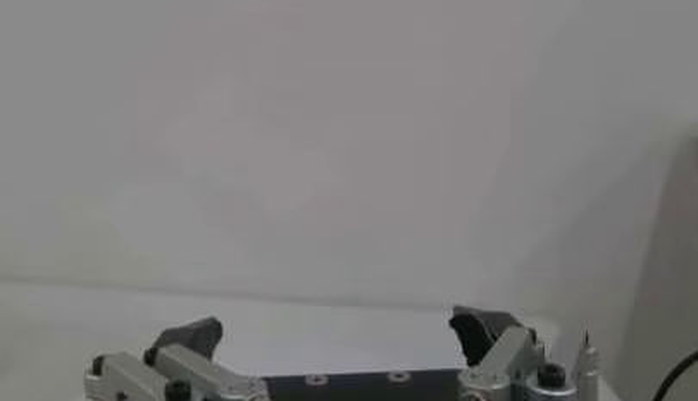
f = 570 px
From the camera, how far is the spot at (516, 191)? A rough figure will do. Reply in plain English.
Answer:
I'd estimate 597 millimetres.
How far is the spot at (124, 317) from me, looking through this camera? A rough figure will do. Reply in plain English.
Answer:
551 millimetres.
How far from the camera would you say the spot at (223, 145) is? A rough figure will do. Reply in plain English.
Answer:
Its depth is about 587 millimetres.
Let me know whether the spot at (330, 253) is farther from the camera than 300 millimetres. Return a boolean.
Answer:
true
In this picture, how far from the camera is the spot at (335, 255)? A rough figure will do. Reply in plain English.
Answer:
Depth: 614 millimetres.
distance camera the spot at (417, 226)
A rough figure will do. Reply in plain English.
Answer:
The depth is 606 millimetres.
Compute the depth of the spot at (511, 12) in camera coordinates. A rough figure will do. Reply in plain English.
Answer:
The camera is 553 millimetres from the spot at (511, 12).
